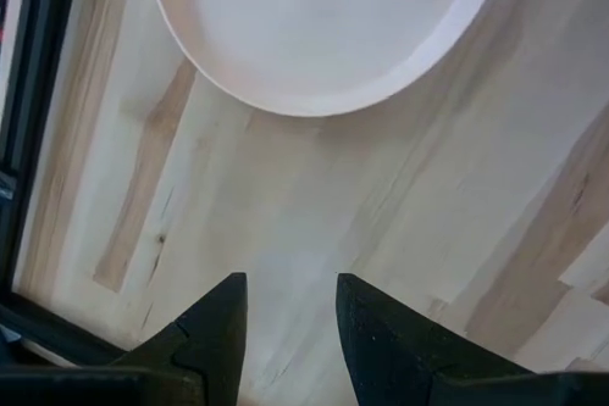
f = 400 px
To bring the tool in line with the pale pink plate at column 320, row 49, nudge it right.
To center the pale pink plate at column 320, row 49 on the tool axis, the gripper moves 2 cm to the right and 7 cm up.
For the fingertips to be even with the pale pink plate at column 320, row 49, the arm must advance 16 cm.
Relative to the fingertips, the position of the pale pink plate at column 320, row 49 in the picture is higher.
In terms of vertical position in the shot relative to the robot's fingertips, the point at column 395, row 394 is further down.
